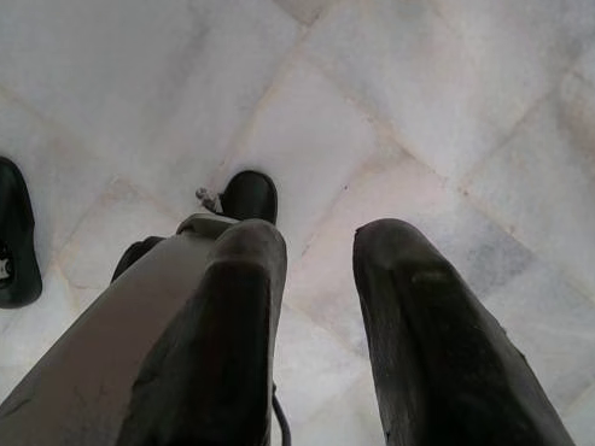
The camera sees the spot at x=345, y=169 at a depth of 612 millimetres.
From the viewpoint of this photo, the spot at x=196, y=54 is 590 millimetres away.
From where the picture was taken, the spot at x=181, y=206 is about 617 millimetres away.
